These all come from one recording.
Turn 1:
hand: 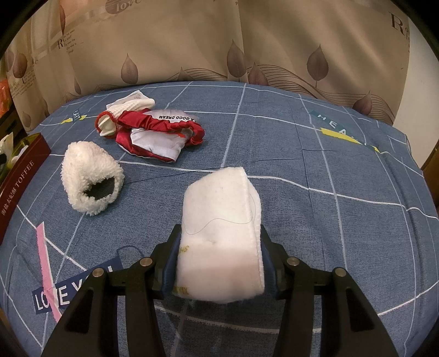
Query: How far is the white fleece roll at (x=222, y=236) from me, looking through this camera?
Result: 8.6 cm
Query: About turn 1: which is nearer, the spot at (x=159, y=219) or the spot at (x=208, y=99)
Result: the spot at (x=159, y=219)
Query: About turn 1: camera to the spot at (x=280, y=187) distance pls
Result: 14.7 cm
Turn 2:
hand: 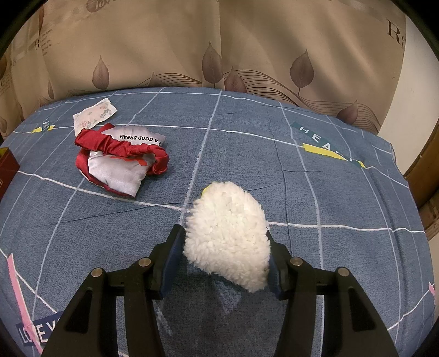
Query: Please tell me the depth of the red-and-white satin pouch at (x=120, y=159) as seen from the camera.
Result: 13.3 cm
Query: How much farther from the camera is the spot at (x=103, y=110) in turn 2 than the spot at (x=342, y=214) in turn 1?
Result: 9.1 cm
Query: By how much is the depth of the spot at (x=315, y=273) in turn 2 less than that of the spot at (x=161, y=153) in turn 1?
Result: 9.1 cm
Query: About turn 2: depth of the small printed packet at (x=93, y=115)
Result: 20.9 cm
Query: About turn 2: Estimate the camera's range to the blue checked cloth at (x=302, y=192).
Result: 15.6 cm
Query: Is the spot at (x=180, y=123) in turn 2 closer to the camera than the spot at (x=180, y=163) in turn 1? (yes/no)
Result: no
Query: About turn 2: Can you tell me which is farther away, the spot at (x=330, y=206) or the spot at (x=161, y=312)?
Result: the spot at (x=330, y=206)
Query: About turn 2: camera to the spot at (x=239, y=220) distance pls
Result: 8.9 cm
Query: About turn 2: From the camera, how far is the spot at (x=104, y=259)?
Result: 9.7 cm
